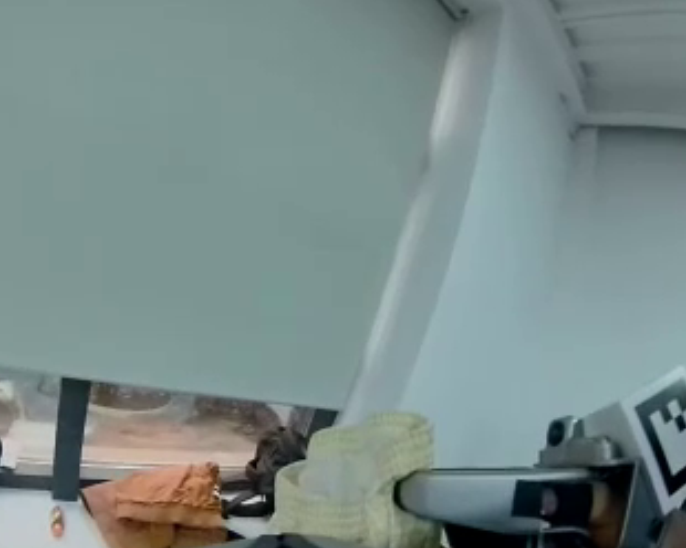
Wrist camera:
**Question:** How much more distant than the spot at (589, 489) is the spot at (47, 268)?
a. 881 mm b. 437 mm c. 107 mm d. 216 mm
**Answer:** b

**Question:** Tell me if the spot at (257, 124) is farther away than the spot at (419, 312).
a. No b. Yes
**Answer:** a

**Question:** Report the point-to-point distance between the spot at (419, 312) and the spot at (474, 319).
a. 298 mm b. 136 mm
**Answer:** a

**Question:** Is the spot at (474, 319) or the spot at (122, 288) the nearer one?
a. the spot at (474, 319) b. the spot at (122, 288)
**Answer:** b

